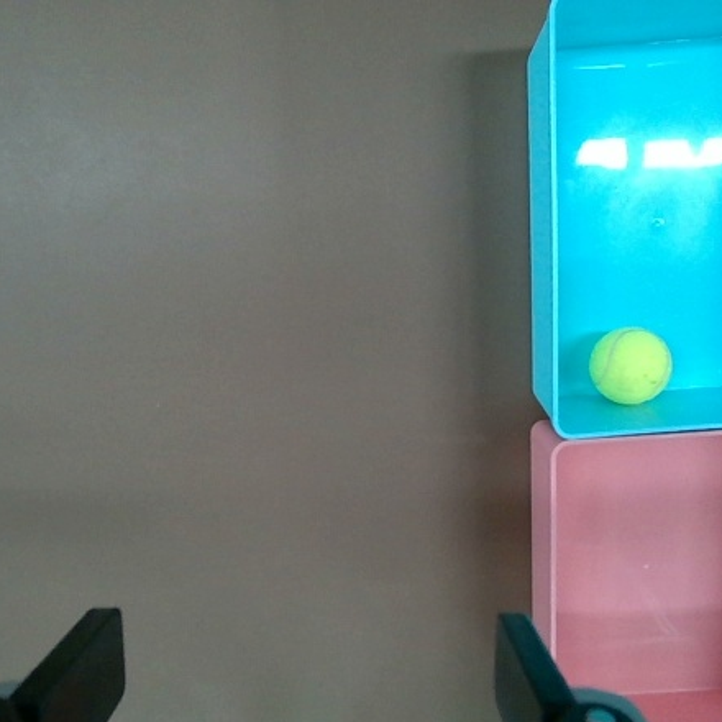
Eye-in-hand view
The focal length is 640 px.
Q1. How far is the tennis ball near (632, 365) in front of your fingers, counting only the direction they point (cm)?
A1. 37.1 cm

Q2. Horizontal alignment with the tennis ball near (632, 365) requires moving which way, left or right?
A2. right

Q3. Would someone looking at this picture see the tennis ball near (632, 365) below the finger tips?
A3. no

